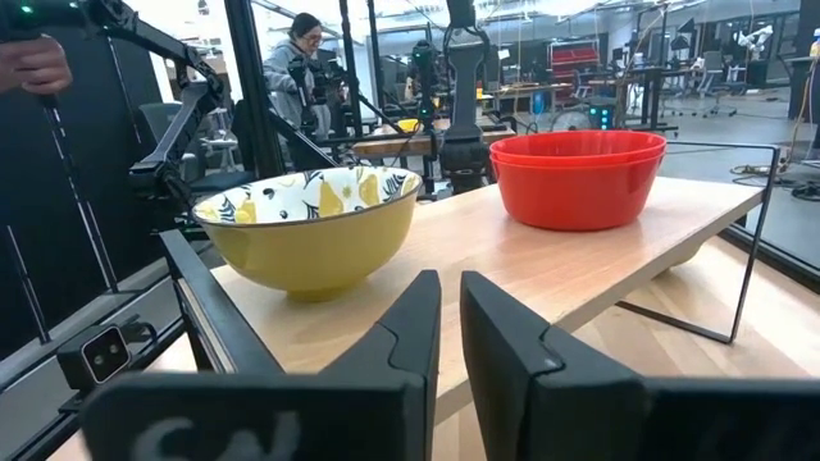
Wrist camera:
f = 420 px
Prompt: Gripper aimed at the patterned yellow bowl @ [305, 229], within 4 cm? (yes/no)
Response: no

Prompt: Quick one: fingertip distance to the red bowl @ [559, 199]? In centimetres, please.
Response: Measured at the fingertips, my distance to the red bowl @ [559, 199] is 18.7 cm.

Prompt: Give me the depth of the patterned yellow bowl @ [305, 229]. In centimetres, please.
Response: Seen from the camera, the patterned yellow bowl @ [305, 229] lies at a depth of 17.1 cm.

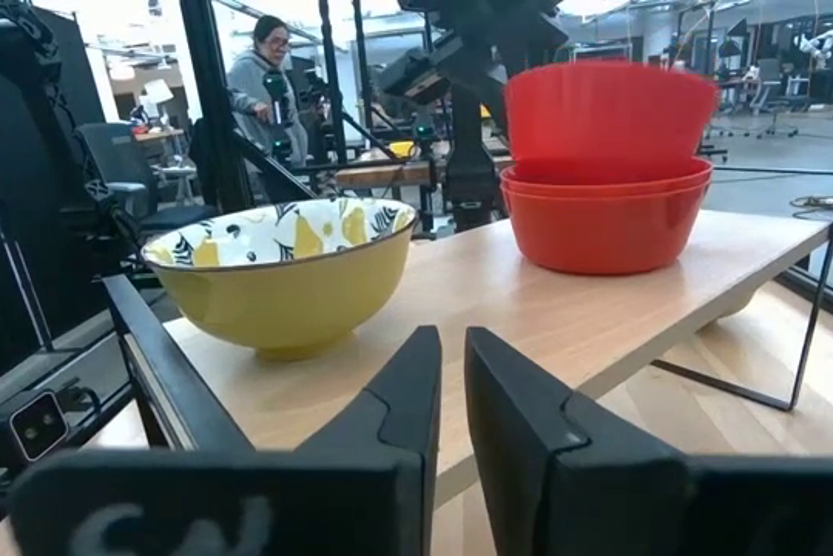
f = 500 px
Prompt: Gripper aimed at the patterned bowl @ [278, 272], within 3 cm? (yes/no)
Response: no

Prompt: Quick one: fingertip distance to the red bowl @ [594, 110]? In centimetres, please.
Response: Measured at the fingertips, my distance to the red bowl @ [594, 110] is 20.1 cm.

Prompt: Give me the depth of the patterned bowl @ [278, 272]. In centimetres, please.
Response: Seen from the camera, the patterned bowl @ [278, 272] lies at a depth of 17.0 cm.

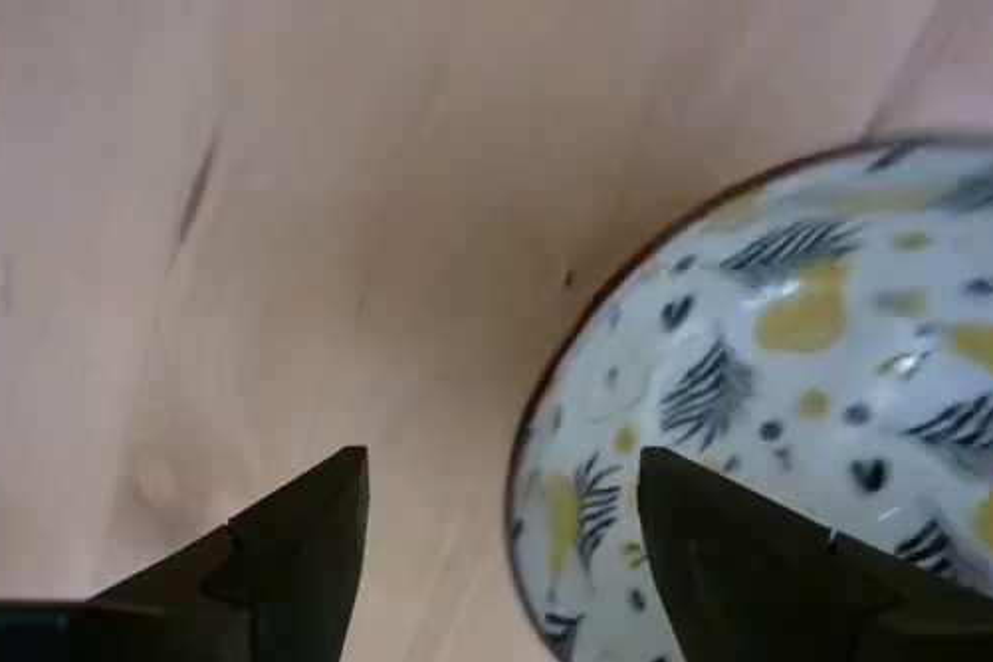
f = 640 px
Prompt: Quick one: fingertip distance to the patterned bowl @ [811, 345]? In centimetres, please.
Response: Measured at the fingertips, my distance to the patterned bowl @ [811, 345] is 9.6 cm.

